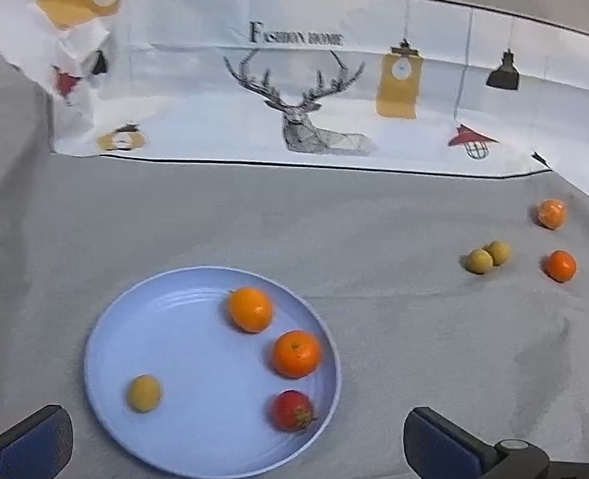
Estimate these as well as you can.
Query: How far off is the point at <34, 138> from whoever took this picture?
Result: 46.6 cm.
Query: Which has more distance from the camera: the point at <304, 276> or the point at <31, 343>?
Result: The point at <304, 276>.
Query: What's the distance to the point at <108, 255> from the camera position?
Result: 46.6 cm.
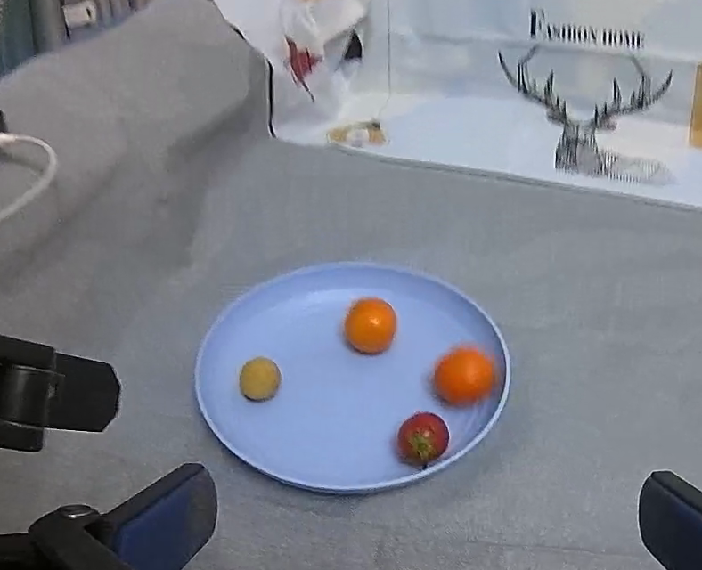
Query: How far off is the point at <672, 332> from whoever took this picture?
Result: 44.2 cm.
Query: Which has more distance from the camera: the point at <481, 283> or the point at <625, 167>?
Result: The point at <625, 167>.
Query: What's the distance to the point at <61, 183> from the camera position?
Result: 42.0 cm.
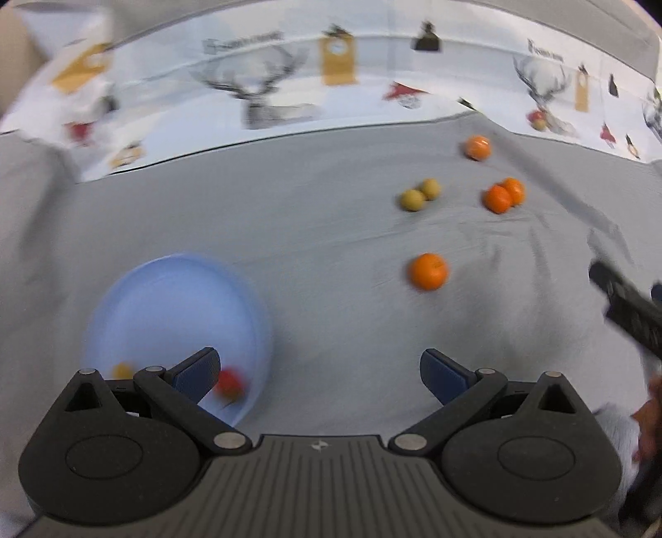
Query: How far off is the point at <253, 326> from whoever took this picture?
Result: 27.0 cm.
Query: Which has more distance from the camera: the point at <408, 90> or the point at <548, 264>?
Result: The point at <408, 90>.
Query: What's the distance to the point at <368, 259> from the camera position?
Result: 32.0 cm.
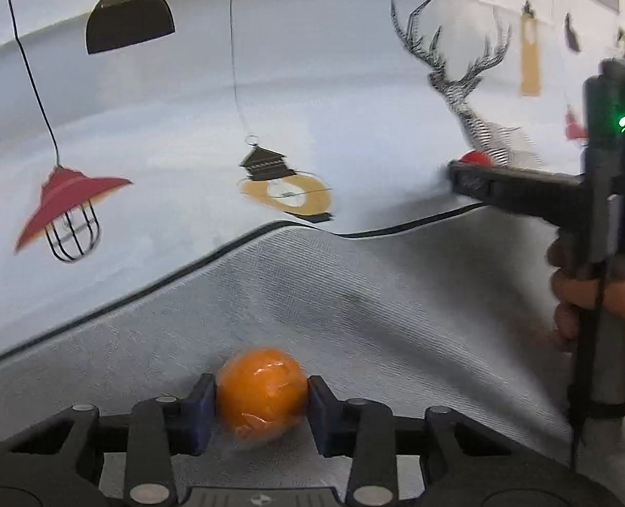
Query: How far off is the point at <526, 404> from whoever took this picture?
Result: 16.6 cm.
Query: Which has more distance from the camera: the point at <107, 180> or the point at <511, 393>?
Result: The point at <107, 180>.
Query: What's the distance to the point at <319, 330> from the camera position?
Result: 16.9 cm.
